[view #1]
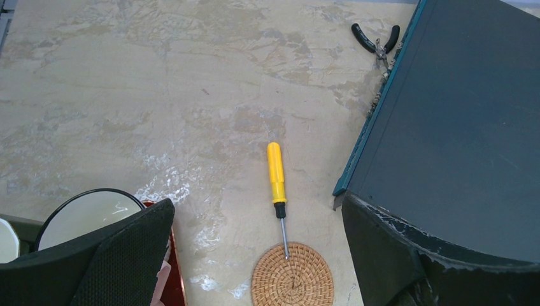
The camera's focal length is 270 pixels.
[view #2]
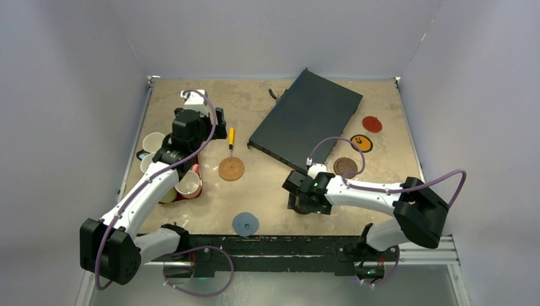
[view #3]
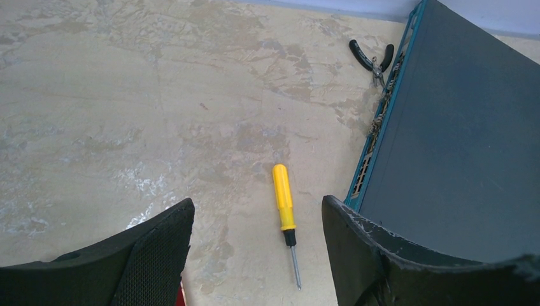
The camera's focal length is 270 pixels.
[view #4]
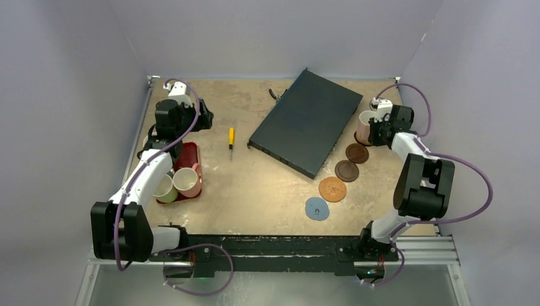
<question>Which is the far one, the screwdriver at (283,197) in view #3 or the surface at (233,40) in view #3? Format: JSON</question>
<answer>{"answer": "surface at (233,40) in view #3"}</answer>
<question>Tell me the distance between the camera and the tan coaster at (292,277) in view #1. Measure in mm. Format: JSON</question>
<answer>{"answer_mm": 320}</answer>
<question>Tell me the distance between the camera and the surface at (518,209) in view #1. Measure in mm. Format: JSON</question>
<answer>{"answer_mm": 338}</answer>
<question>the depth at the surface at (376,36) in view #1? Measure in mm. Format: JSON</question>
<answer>{"answer_mm": 466}</answer>
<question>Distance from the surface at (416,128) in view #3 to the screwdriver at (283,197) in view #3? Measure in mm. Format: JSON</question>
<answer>{"answer_mm": 217}</answer>
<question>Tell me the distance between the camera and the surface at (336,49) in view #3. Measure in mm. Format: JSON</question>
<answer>{"answer_mm": 455}</answer>
